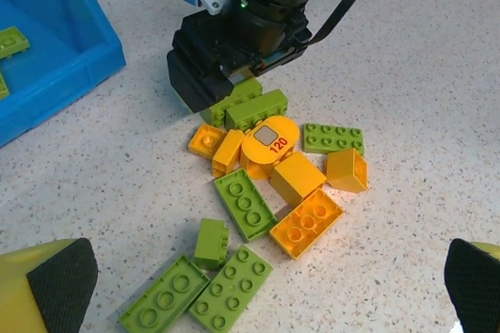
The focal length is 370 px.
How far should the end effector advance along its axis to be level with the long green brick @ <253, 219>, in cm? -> 18.4
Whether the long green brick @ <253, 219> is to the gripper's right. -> Nope
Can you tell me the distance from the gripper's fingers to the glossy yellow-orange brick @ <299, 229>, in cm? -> 22.3
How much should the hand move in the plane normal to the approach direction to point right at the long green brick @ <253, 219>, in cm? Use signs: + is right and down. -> (-1.5, 14.9)
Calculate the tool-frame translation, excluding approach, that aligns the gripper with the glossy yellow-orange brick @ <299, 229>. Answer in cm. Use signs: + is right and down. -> (2.5, 14.5)
